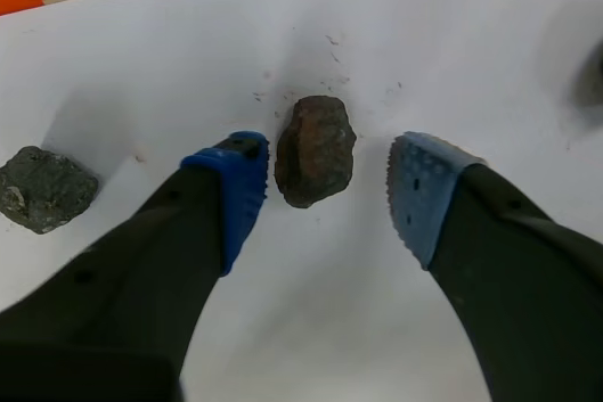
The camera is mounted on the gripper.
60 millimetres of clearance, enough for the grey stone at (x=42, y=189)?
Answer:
yep
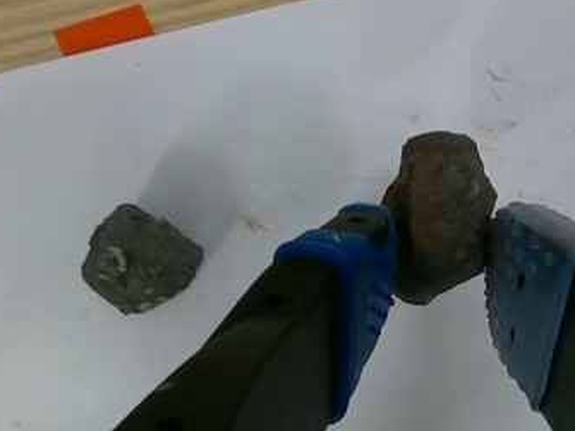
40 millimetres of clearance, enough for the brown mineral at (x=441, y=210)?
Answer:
yep
